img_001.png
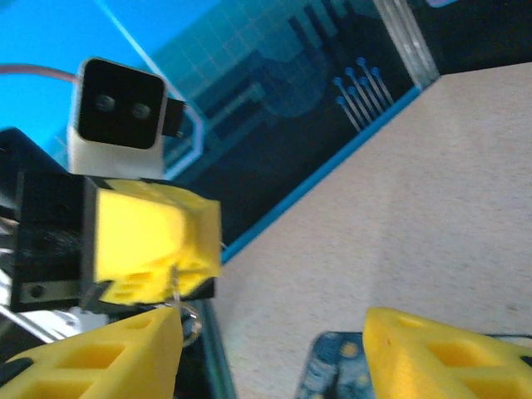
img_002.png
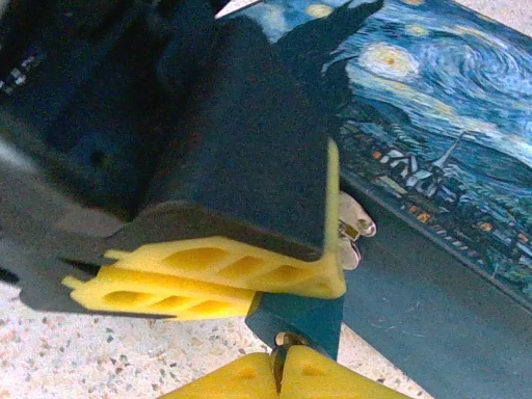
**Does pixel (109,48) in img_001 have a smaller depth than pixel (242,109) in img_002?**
No

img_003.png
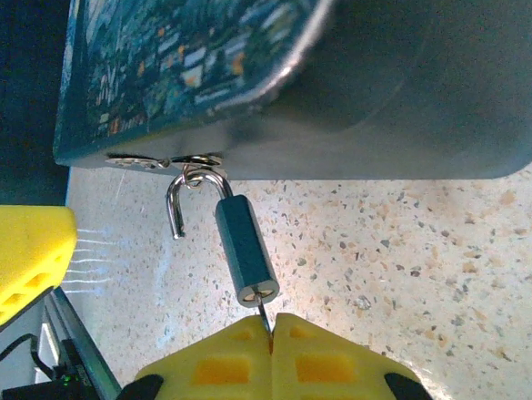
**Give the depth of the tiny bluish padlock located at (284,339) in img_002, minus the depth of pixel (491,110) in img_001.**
-425mm

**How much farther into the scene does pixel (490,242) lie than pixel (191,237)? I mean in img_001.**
Approx. 233mm

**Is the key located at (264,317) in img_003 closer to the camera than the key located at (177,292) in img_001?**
Yes

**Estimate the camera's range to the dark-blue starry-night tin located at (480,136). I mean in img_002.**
Approx. 131mm

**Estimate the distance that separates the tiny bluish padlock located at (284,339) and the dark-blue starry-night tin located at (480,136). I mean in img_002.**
Approx. 91mm

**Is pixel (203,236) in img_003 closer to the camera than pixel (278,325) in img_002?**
No

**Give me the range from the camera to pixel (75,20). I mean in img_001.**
Approx. 587mm

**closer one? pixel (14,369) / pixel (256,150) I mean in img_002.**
Pixel (256,150)

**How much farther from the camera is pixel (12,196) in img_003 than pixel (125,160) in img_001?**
390mm

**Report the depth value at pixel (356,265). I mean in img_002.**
Approx. 129mm

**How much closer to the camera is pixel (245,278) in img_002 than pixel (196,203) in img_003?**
121mm

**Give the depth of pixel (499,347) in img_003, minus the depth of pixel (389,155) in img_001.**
-535mm

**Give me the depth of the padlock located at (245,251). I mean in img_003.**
Approx. 87mm

